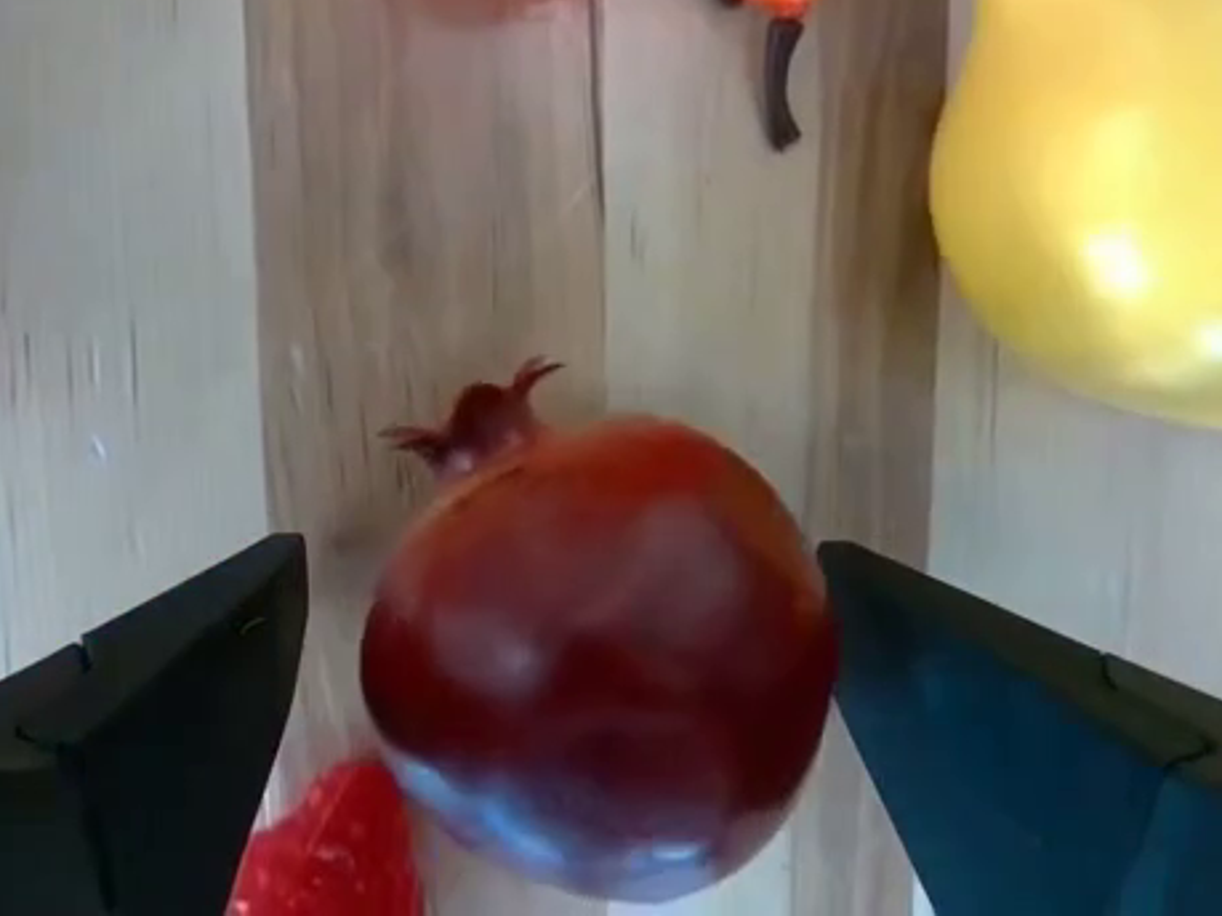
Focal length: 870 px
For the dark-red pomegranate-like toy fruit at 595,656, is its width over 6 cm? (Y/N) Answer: N.
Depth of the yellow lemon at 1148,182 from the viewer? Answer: 7.7 cm.
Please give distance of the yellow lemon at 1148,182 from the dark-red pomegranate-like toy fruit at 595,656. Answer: 6.6 cm.
